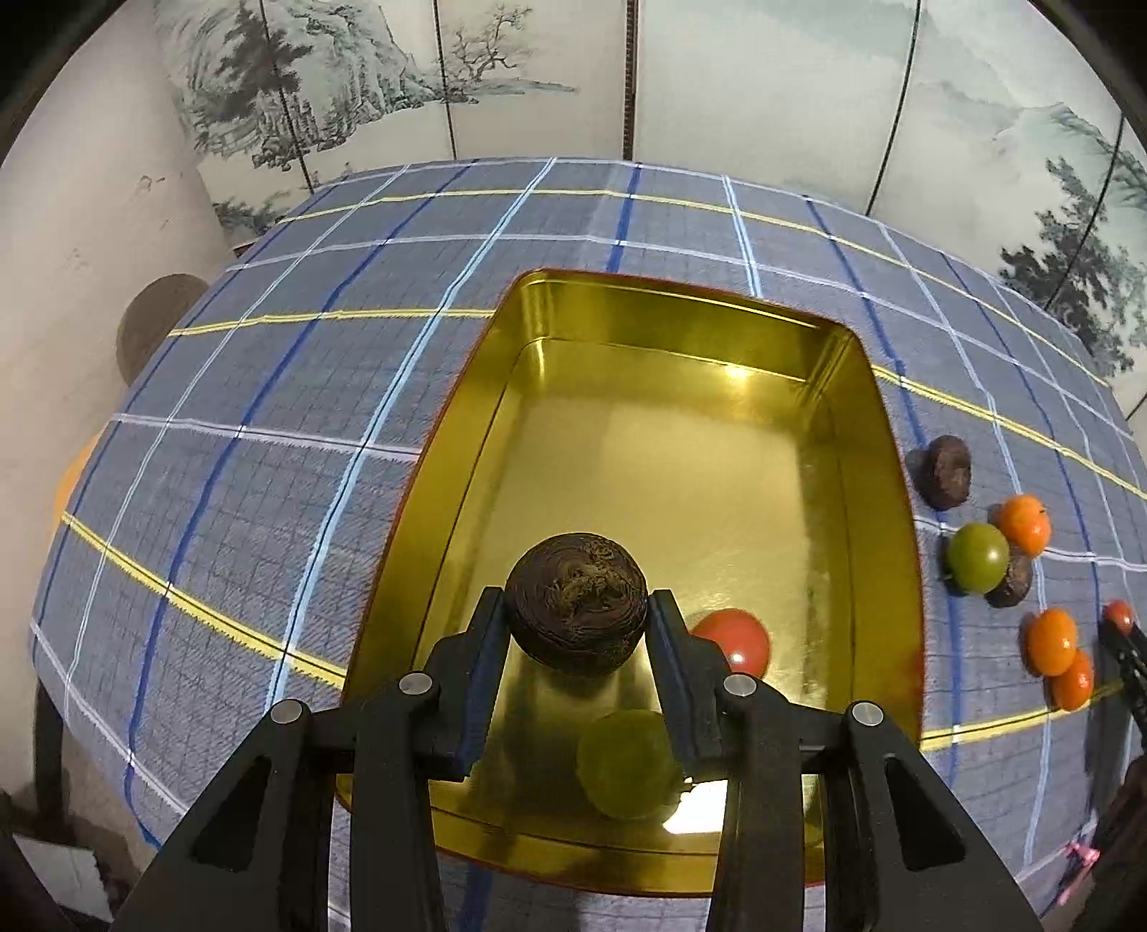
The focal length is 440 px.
For the green fruit at column 627, row 765 versus the small red tomato at column 743, row 639, the deeper object is the small red tomato.
Side to side, the width of the dark wrinkled fruit at column 575, row 593 is about 0.035 m.
